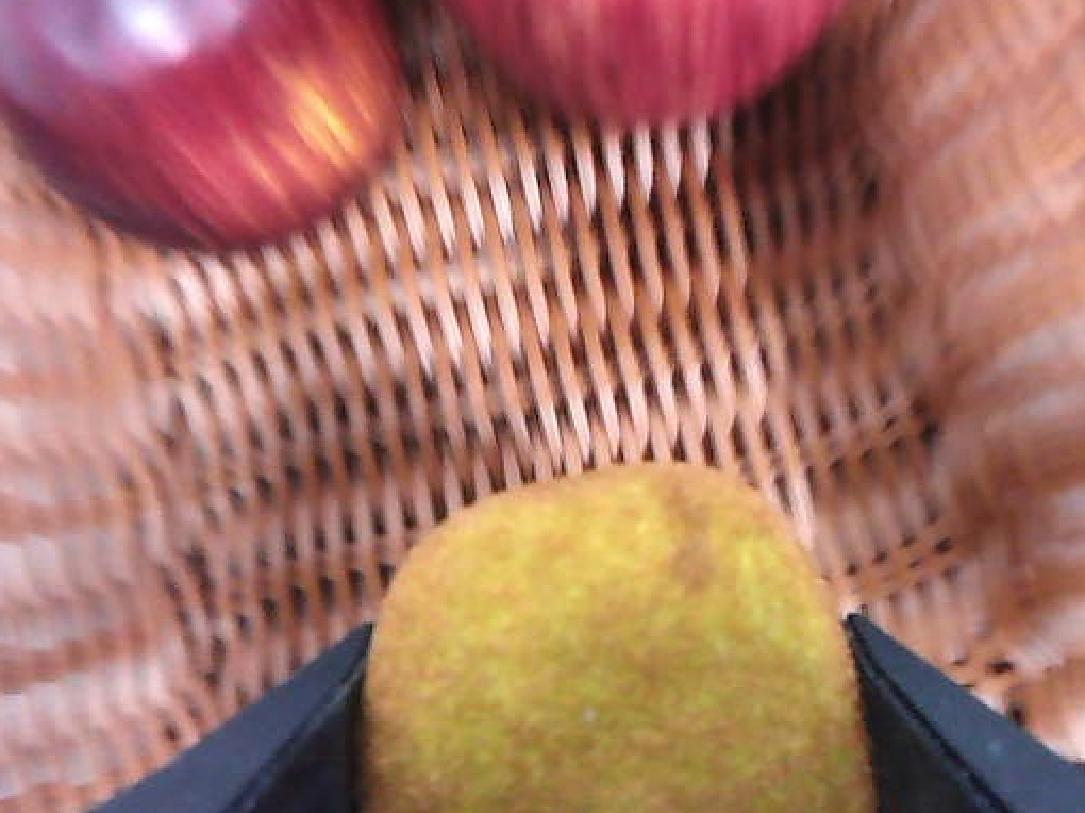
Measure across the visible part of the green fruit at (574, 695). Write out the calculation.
Actual span ≈ 5.0 cm
Opposite edges: (366, 695), (854, 695)
Span in the image = 854 - 366 = 488 px
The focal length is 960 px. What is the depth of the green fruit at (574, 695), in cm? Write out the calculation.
Depth = focal length * actual span / span in the image = 960 * 5.0 / 488 = 9.8 cm
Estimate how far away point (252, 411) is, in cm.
17.3
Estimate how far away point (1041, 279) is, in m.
0.136
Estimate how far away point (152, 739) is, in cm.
15.5
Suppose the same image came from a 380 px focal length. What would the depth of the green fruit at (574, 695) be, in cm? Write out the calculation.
Depth = focal length * actual span / span in the image = 380 * 5.0 / 488 = 3.9 cm
